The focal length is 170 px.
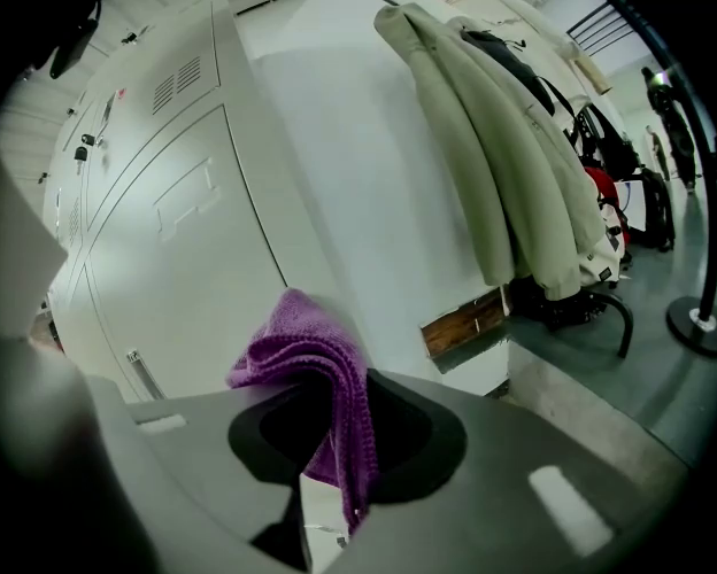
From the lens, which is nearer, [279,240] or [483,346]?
[279,240]

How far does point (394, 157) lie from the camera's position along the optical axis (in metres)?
0.491

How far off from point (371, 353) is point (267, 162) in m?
0.597

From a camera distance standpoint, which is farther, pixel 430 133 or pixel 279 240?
pixel 430 133

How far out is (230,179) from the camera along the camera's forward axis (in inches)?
3.60

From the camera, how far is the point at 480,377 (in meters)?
0.545

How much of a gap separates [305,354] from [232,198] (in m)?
0.113

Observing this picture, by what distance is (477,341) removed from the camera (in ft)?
1.929

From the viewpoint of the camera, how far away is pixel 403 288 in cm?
56.2

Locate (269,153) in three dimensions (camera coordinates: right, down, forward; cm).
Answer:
(-5.9, -9.0, 9.1)

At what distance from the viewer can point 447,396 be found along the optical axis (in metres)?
0.064

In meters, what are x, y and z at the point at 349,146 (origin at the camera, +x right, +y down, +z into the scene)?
(-0.027, -0.460, 0.477)

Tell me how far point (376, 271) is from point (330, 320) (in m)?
0.449

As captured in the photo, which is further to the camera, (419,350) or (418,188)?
(419,350)

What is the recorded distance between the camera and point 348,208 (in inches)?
20.12

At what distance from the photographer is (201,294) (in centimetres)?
10.4
